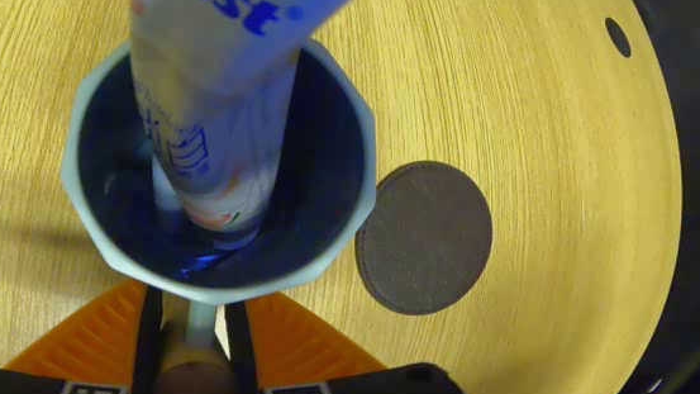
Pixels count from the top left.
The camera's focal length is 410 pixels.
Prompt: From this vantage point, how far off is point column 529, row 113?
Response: 286 millimetres

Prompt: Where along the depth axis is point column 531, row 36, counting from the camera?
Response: 306 millimetres

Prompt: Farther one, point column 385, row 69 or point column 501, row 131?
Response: point column 501, row 131

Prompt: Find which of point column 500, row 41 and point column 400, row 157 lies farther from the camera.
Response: point column 500, row 41

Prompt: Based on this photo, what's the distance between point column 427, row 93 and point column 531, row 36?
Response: 153 millimetres

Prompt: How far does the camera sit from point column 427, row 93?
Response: 243 millimetres

